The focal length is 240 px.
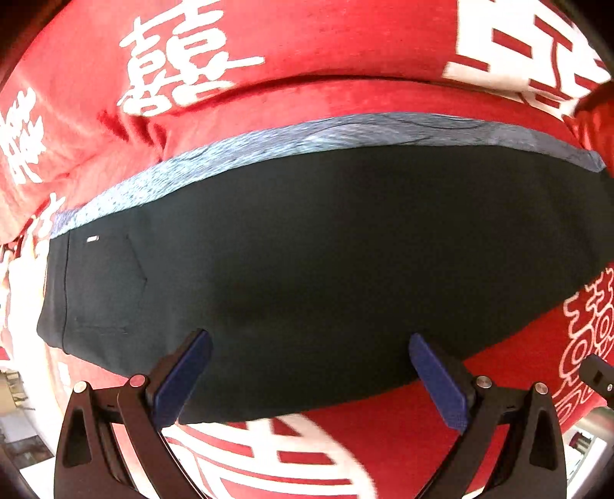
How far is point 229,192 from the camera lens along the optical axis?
0.172 m

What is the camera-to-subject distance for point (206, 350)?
0.345 ft

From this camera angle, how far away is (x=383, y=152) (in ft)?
0.522

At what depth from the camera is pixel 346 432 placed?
0.128 meters

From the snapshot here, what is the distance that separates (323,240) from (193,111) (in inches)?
9.46

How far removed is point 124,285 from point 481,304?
0.976 ft

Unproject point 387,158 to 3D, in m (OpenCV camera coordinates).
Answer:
(0.059, -0.077, 0.158)

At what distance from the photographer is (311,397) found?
130 millimetres

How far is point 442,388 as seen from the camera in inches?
2.79

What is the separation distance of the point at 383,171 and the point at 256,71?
15.0cm

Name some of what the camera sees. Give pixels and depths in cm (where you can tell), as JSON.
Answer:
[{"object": "red bedspread", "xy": [307, 46]}, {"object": "blue-grey inner strip", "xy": [307, 134], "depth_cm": 15.7}, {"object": "dark pants", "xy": [326, 261], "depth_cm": 14.9}]

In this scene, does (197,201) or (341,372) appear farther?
(197,201)

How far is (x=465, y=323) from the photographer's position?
0.125 m

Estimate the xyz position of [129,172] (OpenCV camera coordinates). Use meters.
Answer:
(-0.239, -0.120, 0.233)

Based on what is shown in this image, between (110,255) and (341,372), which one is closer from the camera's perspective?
(341,372)

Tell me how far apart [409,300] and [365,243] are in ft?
0.149

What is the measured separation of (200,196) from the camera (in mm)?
176
